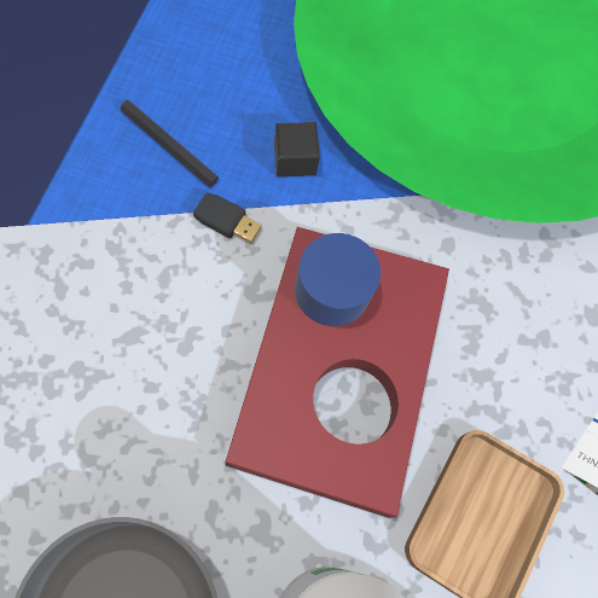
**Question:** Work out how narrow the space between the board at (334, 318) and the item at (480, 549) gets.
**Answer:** about 12 mm

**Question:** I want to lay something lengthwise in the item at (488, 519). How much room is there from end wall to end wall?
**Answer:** about 71 mm

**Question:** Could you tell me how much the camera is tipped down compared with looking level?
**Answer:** about 70°

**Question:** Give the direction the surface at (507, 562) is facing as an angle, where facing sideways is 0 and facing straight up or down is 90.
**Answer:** about 90°

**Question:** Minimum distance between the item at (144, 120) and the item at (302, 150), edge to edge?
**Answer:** about 34 mm

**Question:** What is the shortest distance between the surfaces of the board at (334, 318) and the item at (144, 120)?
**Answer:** about 59 mm

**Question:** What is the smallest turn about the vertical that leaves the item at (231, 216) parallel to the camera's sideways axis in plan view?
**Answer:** about 29°

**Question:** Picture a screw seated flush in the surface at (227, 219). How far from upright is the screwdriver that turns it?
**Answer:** about 0°

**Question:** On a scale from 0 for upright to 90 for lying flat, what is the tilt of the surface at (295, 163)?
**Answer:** about 1°

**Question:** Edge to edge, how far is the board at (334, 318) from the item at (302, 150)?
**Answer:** about 41 mm

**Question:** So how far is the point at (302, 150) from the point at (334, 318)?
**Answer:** about 104 mm

